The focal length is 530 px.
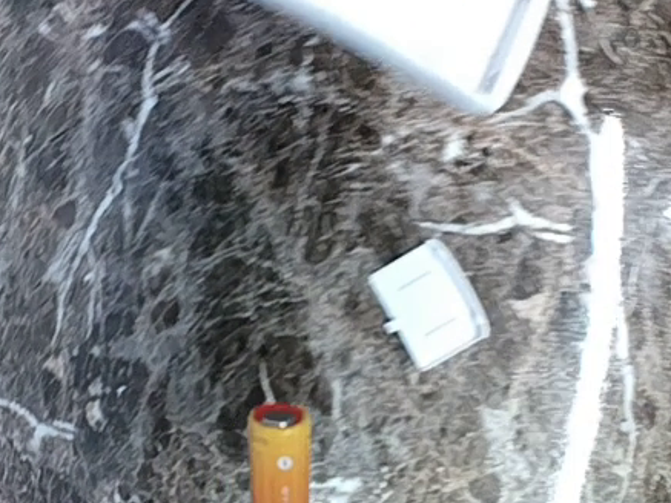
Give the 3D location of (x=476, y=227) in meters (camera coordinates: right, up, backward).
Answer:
(0.064, 0.011, -0.233)

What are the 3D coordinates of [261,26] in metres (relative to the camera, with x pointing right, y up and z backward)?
(-0.036, 0.119, -0.259)

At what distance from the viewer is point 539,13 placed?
130 millimetres

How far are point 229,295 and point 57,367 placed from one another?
0.110m

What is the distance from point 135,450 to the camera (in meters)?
0.244

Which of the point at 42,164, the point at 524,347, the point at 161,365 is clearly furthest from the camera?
the point at 42,164

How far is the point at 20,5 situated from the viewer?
0.954ft

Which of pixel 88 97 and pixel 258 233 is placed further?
pixel 88 97

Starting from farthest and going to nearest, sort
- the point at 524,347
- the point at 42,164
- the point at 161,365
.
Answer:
the point at 42,164 → the point at 161,365 → the point at 524,347

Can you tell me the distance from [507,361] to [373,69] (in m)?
0.150

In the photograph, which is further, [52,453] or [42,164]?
[42,164]

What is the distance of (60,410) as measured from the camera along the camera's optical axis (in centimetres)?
25.2

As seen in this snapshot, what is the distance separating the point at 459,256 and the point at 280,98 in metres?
0.115

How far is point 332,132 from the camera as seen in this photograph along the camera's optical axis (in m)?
0.247

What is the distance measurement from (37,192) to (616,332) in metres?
0.313

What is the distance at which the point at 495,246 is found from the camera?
9.06 inches

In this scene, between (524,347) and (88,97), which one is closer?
(524,347)

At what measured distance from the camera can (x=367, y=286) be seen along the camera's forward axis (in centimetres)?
23.7

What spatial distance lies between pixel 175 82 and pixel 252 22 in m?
0.052

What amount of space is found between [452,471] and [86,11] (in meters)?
0.329

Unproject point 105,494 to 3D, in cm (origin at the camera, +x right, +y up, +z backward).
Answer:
(-12.2, -13.1, -24.3)

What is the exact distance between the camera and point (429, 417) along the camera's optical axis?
22.6cm

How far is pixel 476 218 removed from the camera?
0.233 m
